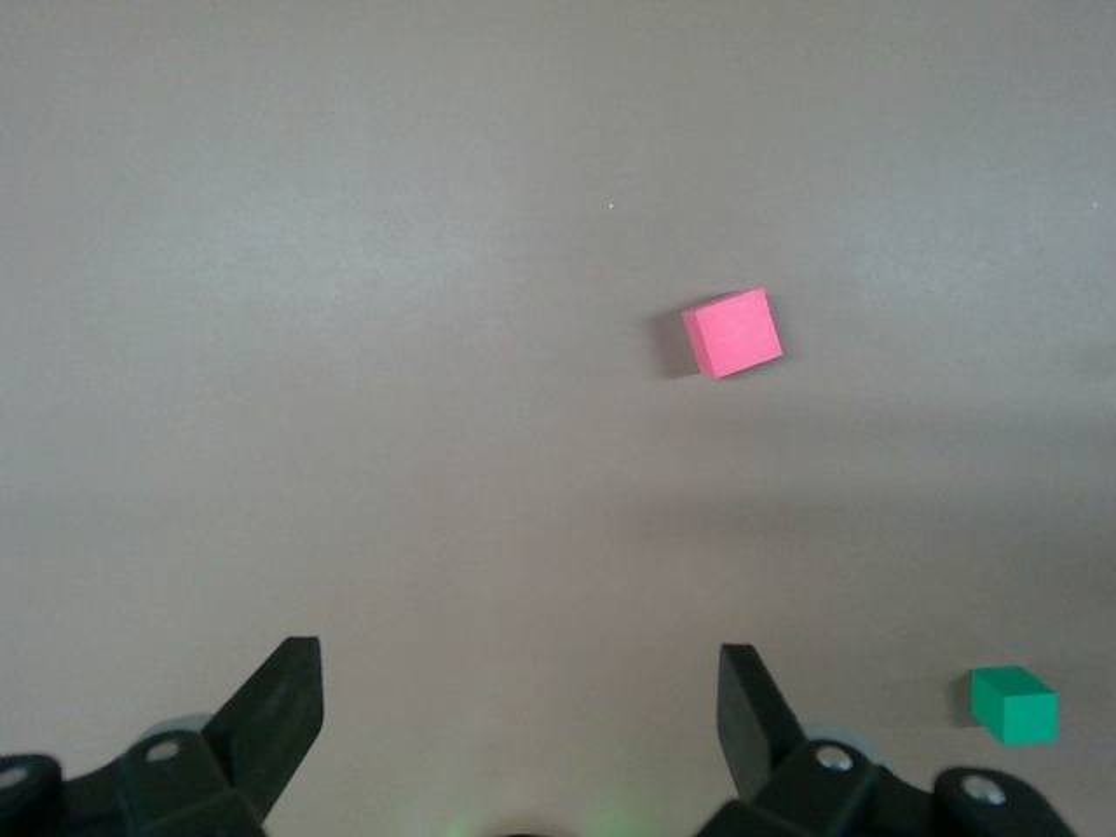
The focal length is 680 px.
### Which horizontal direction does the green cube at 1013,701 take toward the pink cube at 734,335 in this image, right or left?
left

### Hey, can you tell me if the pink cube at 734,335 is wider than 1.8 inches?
yes

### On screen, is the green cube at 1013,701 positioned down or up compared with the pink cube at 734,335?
down

